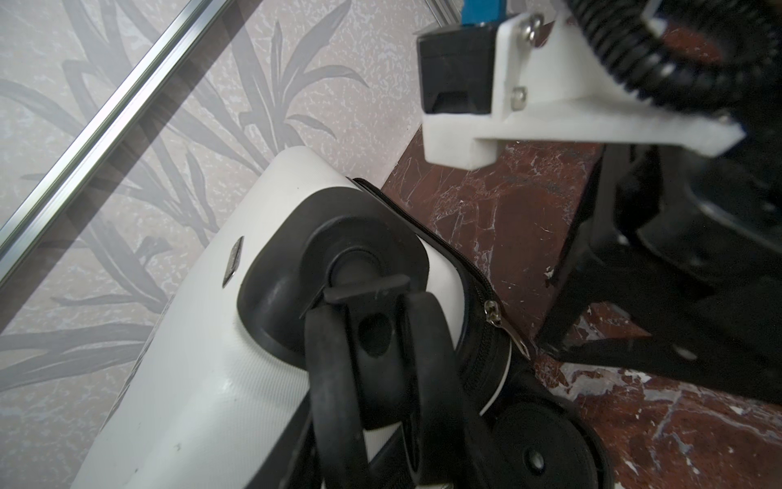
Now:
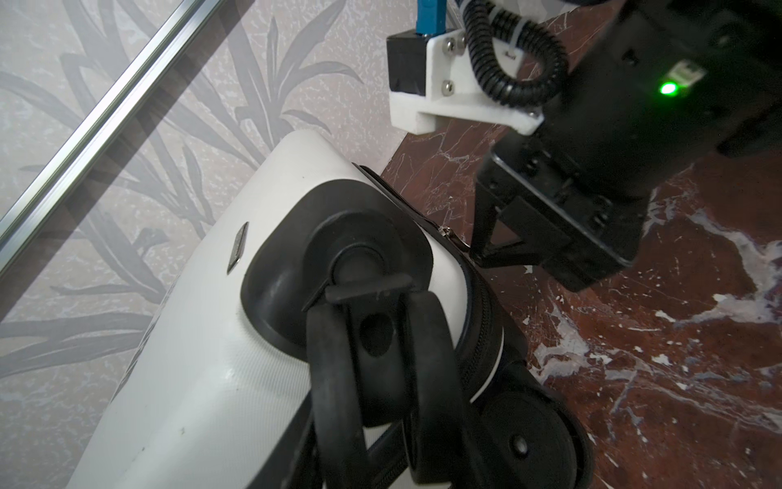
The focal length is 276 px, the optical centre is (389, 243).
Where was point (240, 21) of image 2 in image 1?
[244, 25]
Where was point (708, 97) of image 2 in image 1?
moved
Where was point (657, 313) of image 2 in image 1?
hidden
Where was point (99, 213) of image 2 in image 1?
[101, 222]
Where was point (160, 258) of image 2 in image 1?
[163, 266]
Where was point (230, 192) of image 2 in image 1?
[234, 199]
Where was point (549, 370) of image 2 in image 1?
[579, 388]
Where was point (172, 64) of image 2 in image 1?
[175, 69]
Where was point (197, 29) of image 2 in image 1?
[200, 34]
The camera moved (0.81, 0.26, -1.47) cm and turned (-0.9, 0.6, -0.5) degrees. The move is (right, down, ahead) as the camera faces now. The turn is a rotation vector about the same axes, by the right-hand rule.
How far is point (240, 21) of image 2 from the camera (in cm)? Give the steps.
Same point in image 1: (244, 25)
Lens distortion: small, but non-square pixels can throw off triangulation
Depth ≈ 46.5 cm
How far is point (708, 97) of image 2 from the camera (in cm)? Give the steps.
Same point in image 1: it moved, so can't triangulate
Depth ≈ 8.1 cm
